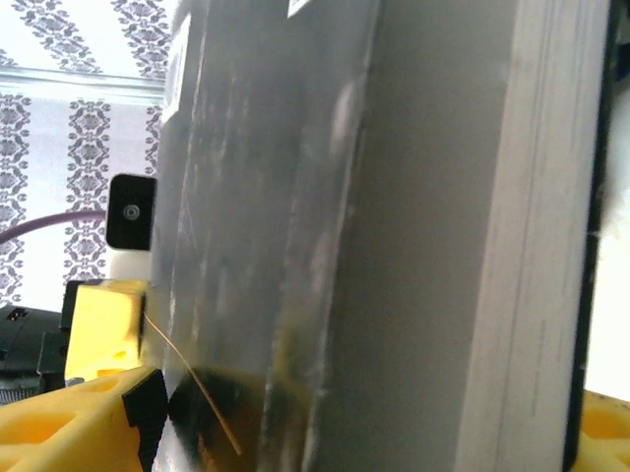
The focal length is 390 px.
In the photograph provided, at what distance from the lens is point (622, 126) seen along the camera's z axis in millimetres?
217

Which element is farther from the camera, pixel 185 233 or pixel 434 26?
pixel 185 233

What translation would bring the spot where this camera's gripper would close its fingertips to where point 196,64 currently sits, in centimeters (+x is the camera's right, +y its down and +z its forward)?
(-3.5, -8.6, 1.7)

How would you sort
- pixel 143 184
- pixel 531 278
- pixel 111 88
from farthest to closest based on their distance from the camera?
1. pixel 111 88
2. pixel 143 184
3. pixel 531 278

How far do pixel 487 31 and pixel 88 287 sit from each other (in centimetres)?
14.5

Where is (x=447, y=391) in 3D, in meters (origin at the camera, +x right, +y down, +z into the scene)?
(0.016, 0.018, 0.045)

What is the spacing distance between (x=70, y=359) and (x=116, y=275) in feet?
0.27

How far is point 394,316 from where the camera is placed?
0.05m

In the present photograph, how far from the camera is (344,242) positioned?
0.159 feet

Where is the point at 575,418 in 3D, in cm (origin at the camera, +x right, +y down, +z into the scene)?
(3.4, 2.3, 5.0)

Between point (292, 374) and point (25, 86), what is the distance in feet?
2.88

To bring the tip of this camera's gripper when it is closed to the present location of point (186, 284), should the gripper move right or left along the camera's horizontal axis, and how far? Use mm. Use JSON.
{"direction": "left", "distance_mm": 33}

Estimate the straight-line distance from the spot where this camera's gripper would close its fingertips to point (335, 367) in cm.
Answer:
4.9

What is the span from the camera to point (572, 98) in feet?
0.15

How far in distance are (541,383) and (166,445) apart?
3.63 inches

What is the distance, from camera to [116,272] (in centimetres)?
20.7

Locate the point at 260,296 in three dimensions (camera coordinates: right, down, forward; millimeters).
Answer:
(-9, 9, 65)

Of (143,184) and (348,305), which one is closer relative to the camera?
(348,305)

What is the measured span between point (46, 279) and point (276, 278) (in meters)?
0.78

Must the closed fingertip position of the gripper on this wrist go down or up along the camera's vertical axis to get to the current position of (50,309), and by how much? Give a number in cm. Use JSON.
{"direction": "down", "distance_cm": 8.7}

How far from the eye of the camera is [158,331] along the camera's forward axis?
0.12 meters

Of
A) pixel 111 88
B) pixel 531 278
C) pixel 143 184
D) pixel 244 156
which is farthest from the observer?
pixel 111 88

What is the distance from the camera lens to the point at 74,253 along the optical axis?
0.70 meters

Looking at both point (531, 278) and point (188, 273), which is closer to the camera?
point (531, 278)

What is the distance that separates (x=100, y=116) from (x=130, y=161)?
0.10 m

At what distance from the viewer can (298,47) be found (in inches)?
2.46

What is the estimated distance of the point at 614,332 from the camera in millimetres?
222
